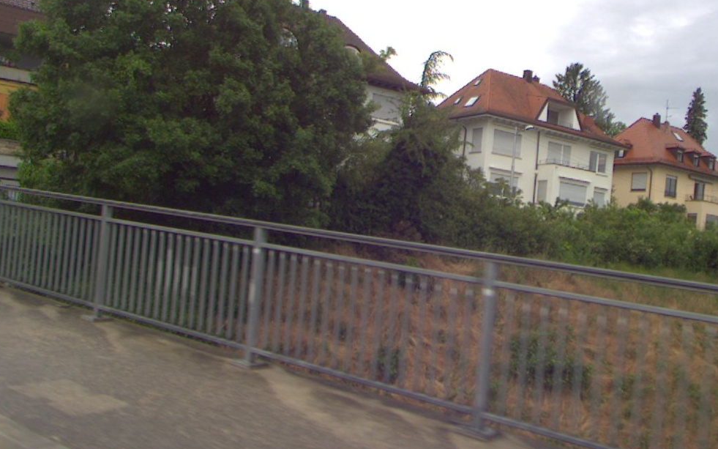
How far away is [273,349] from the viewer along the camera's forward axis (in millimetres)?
19258

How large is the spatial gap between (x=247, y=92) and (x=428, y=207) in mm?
9988

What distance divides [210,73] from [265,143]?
1999 millimetres

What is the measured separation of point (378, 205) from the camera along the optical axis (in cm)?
2438

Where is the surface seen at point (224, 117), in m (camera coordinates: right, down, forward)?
(-3.00, -2.34, 16.92)

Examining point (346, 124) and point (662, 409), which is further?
point (662, 409)

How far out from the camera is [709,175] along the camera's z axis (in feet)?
226

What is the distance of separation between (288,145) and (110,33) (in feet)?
15.2

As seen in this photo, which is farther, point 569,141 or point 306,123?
point 569,141

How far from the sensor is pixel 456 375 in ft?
69.6

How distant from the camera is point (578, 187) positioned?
187 ft

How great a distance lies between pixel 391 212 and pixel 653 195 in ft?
161

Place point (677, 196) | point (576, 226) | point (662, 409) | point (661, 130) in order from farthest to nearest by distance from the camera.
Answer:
point (661, 130), point (677, 196), point (576, 226), point (662, 409)

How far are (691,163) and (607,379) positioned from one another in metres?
53.3

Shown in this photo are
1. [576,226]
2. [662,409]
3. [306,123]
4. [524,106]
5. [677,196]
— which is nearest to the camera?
[306,123]

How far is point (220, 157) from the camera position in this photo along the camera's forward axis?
1949 cm

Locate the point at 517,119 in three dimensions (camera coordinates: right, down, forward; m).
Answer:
(12.35, -7.84, 55.00)

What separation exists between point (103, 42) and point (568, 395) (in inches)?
646

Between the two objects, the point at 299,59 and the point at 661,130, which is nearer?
the point at 299,59

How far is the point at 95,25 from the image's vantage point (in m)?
17.2

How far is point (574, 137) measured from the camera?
58.4 m

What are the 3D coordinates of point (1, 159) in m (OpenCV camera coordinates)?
(-15.05, -2.63, 32.58)

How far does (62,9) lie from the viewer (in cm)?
1717
